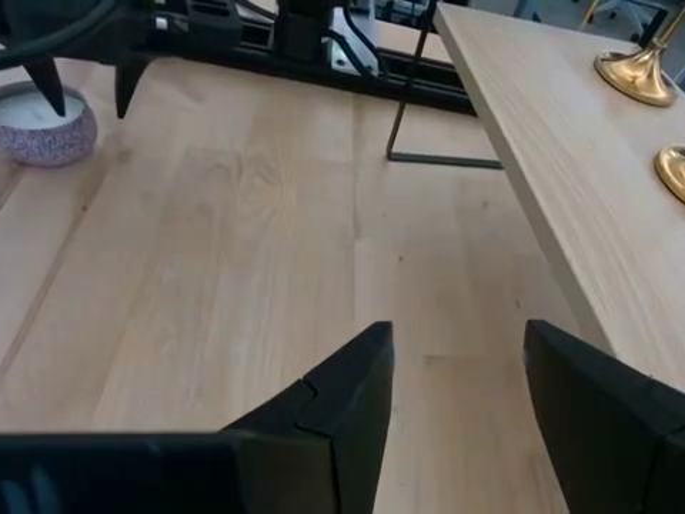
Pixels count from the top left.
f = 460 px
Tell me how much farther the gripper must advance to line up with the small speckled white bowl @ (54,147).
approximately 22.9cm
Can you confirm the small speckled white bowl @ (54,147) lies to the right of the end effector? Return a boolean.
false
